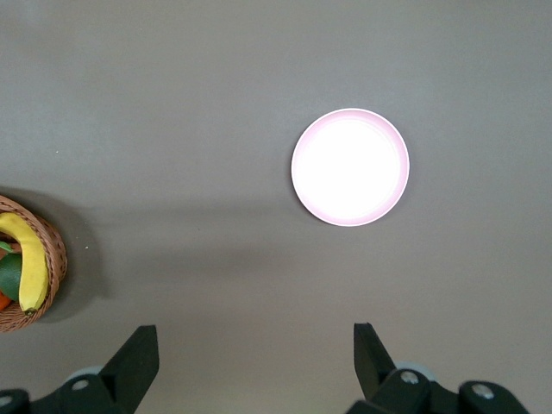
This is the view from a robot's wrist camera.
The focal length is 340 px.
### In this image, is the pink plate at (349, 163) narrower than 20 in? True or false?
True

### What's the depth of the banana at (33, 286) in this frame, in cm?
I'd say 52.5 cm.

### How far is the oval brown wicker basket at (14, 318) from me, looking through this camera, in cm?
The camera is 57.6 cm from the oval brown wicker basket at (14, 318).

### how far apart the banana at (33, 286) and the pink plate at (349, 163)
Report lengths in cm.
~55.3 cm

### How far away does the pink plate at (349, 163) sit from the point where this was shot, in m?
0.573 m or so.

